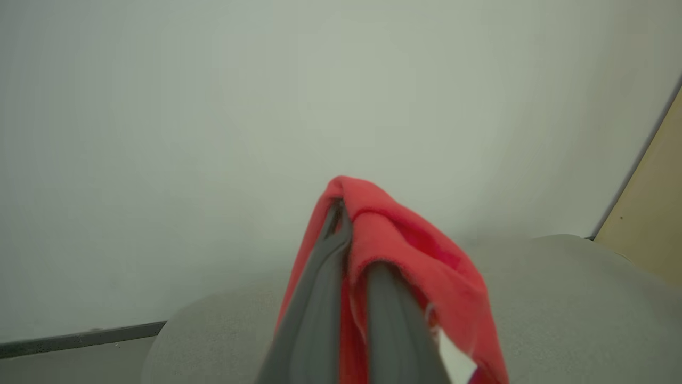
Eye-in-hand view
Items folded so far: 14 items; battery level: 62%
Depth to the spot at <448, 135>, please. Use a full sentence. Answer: In camera coordinates, the spot at <448, 135> has a depth of 74.3cm.
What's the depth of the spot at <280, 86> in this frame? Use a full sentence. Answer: Seen from the camera, the spot at <280, 86> lies at a depth of 53.4cm.
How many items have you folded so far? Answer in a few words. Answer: 14 items
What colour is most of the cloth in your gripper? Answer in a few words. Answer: Bright red
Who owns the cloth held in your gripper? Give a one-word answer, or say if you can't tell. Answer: Unknown
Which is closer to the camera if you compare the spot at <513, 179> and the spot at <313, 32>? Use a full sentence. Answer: The spot at <513, 179> and the spot at <313, 32> differ in depth, and the closer of them is the spot at <313, 32>.
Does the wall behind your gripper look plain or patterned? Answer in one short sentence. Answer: The wall looks plain, with no pattern.
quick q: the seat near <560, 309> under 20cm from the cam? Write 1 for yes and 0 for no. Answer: 0
